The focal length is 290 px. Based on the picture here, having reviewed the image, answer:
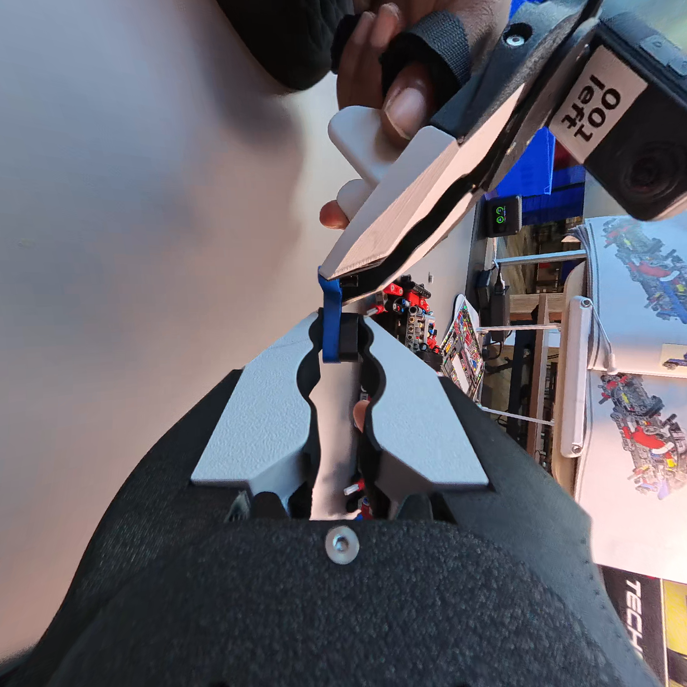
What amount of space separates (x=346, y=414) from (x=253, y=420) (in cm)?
17.7

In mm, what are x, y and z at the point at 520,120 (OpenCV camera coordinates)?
(77, -98, 126)

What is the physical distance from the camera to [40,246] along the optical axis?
0.326 feet

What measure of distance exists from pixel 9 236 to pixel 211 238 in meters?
0.070

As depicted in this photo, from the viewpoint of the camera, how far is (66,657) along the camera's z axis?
40mm

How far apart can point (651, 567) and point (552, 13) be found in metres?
0.553

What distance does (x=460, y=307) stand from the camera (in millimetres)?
473

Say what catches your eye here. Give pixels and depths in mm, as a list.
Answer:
- beam (330,334): 124 mm
- model (408,316): 261 mm
- instruction booklet (639,390): 361 mm

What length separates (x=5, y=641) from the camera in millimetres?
97

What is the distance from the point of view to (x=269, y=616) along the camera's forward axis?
4.2 cm

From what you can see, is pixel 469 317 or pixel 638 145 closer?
pixel 638 145

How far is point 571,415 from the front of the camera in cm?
37.2

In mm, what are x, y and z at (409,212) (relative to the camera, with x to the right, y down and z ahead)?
(24, -48, 106)

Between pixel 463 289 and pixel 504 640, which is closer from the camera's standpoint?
pixel 504 640

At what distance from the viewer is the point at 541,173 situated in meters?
0.590

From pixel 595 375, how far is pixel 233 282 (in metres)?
0.452

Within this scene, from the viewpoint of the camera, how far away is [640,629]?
1.189 ft

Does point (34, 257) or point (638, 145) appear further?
point (638, 145)
